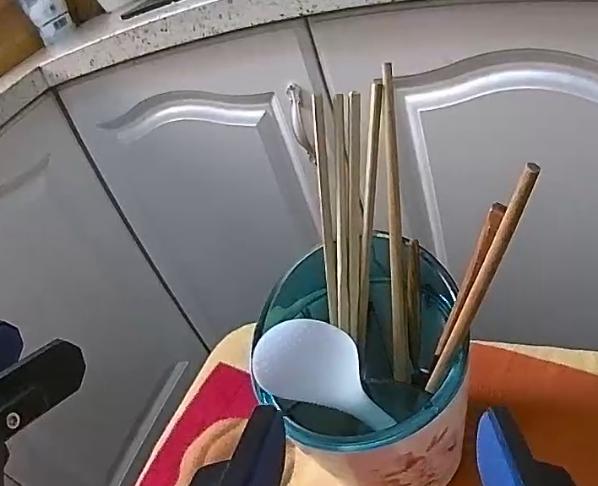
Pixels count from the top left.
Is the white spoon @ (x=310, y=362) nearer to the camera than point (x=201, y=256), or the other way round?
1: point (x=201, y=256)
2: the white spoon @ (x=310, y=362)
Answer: 2
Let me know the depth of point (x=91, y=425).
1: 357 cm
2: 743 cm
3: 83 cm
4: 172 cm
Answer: 3
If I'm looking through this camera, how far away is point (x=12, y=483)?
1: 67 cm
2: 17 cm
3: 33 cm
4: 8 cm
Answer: 1
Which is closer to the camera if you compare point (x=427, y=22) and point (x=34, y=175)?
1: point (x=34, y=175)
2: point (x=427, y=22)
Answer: 2
